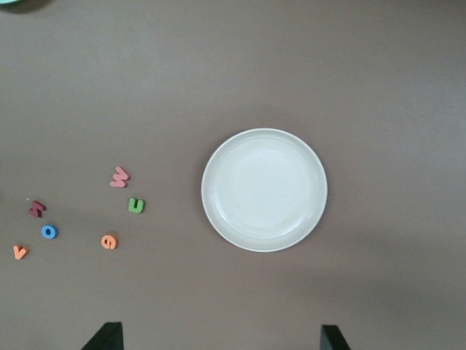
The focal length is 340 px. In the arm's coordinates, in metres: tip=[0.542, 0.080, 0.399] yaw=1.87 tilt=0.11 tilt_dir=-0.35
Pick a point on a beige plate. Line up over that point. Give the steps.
Beige plate: at (264, 189)
Where the gripper would land: (253, 197)
Error right in the picture: about 0.016 m
Error up in the picture: about 0.013 m
Picture right, in the arm's axes = (cos(yaw), sin(yaw)) = (cos(1.87), sin(1.87)) = (-0.295, 0.956)
Picture up, in the arm's axes = (-sin(yaw), cos(yaw)) = (-0.956, -0.295)
Move = error right * picture right + error up * picture up = 0.016 * (-0.295, 0.956) + 0.013 * (-0.956, -0.295) = (-0.017, 0.011) m
Target = tip + move = (0.542, 0.080) + (-0.017, 0.011) = (0.525, 0.091) m
Length of the move = sqrt((-0.017)^2 + 0.011^2) = 0.02025 m
Lined up before moving (within 0.02 m)? 0.02025 >= 0.02, so no
